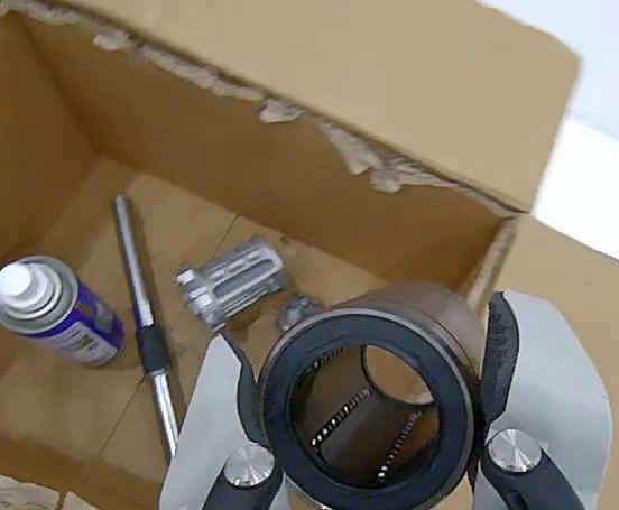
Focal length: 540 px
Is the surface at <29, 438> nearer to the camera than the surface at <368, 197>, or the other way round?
The surface at <368, 197>
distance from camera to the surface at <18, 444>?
0.375 metres
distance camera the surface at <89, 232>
0.426 metres
